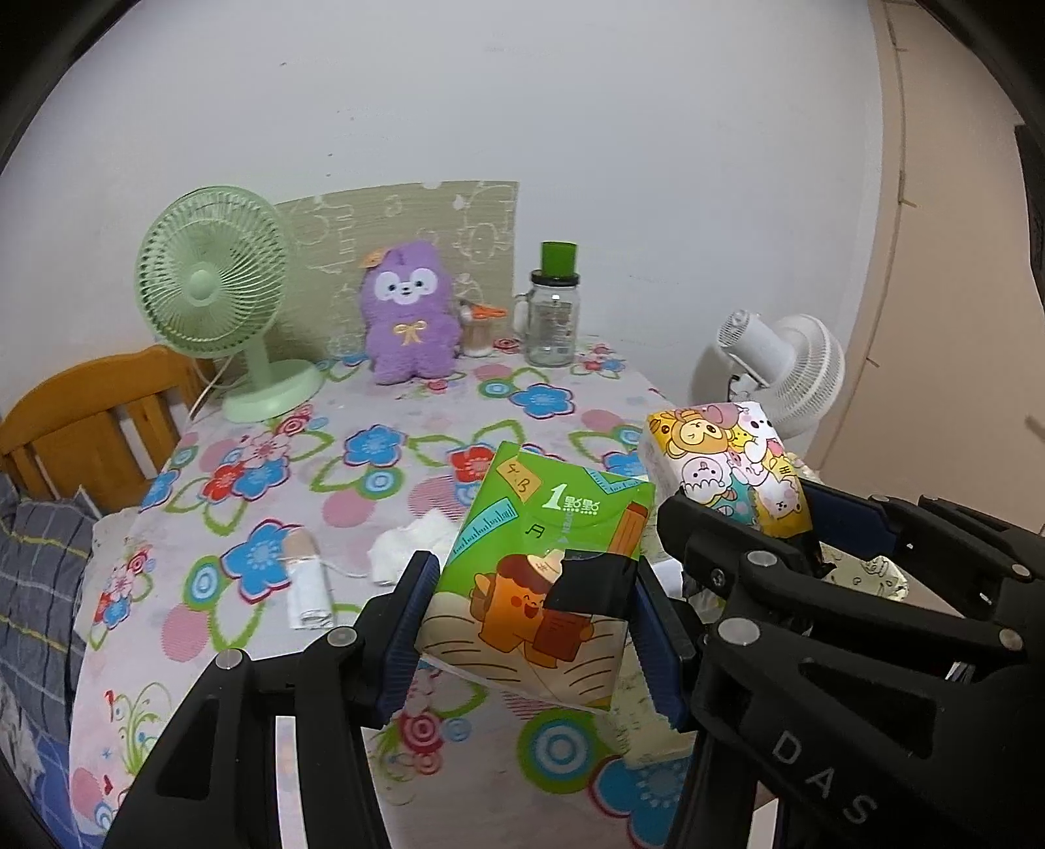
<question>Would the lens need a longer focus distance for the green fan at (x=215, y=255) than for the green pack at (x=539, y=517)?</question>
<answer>yes</answer>
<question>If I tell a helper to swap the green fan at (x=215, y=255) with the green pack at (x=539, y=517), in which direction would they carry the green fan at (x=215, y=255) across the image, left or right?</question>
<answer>right</answer>
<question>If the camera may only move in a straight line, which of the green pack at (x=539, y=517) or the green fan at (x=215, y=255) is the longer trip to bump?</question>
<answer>the green fan</answer>
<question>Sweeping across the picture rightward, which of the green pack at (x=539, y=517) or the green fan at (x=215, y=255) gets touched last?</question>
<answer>the green pack</answer>
